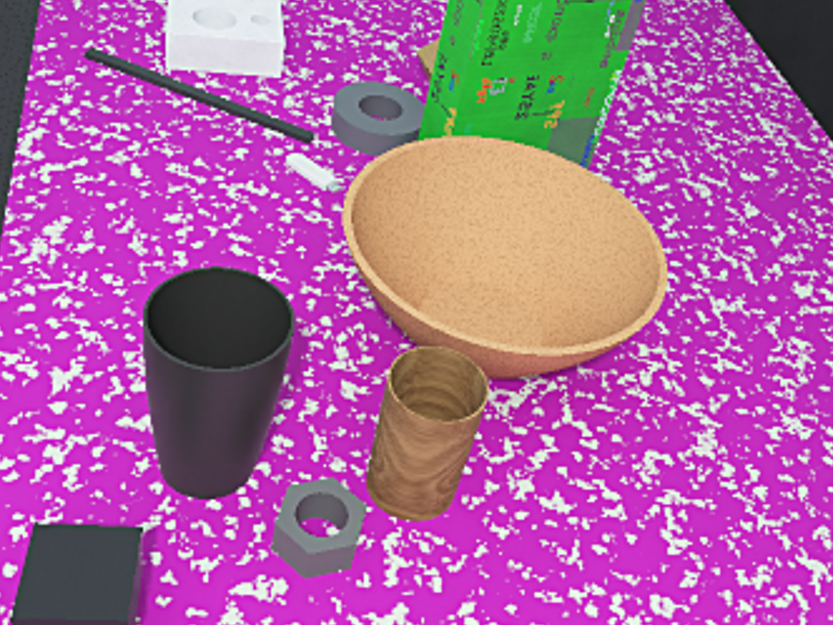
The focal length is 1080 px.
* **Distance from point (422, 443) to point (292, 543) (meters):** 0.074
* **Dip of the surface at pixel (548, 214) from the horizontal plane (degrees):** 56
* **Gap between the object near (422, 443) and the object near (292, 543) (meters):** 0.016
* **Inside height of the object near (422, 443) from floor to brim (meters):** 0.067
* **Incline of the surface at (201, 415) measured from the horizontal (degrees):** 86
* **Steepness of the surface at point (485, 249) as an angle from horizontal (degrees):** 50
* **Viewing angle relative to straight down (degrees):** 47
